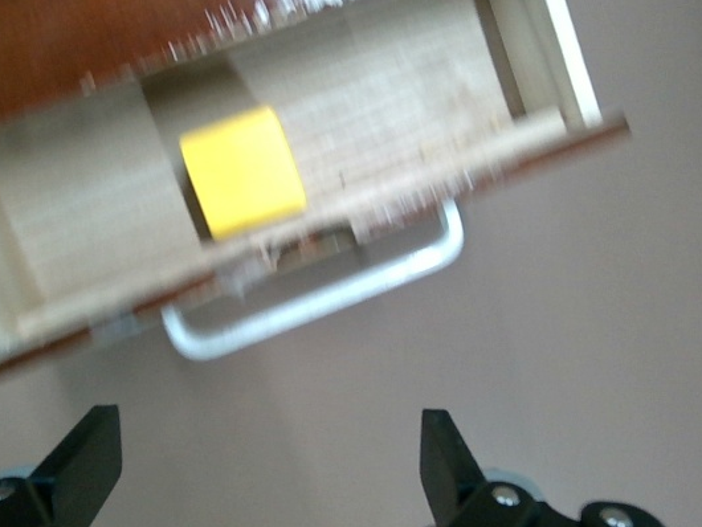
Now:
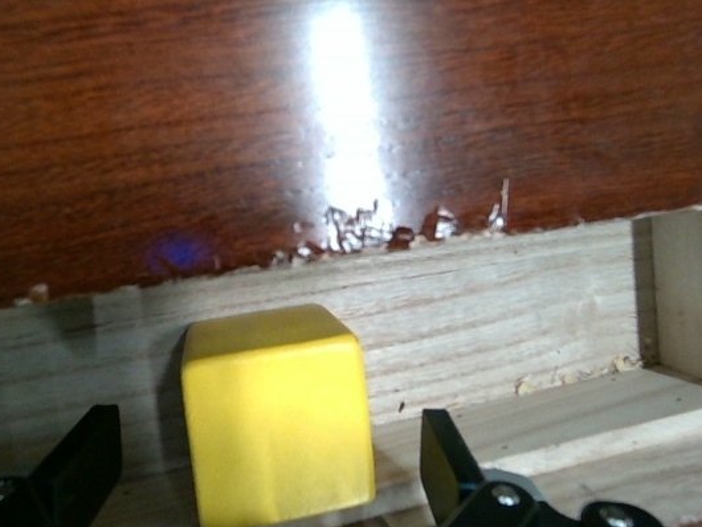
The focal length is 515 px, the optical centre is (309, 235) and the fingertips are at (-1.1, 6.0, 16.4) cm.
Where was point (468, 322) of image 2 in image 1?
[375, 119]
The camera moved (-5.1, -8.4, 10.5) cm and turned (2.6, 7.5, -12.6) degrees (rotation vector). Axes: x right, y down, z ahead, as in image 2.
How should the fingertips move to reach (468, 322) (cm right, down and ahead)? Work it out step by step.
Same point in image 1: (375, 119)
Lens distortion: small
Without the rotation = (375, 119) rotated by (-2.6, -7.5, 12.6) degrees = (328, 154)
Shift in y = 154 − 322 = -168 px
Pixels from centre = 154 − 235 = -81 px
Depth = (focal length × move down − pixels from centre × move ahead) / shift = (515 × (-8.4) − (-81) × 10.5) / (-168) = (-4326 − (-850.5)) / (-168) = -3475.5 / (-168) = 20.7 cm
Right of the camera = (x − centre x) × depth / focal length = (468 − 309) × 20.7 / 515 = 6.4 cm
Down from the camera = (y − centre y) × depth / focal length = (322 − 235) × 20.7 / 515 = 3.5 cm
From the fingertips = (right, down, depth) − fingertips = (6.4, 3.5, 20.7) − (-1.1, 6.0, 16.4) = (7.5, -2.5, 4.3) cm
Would the fingertips close on that exact spot? no
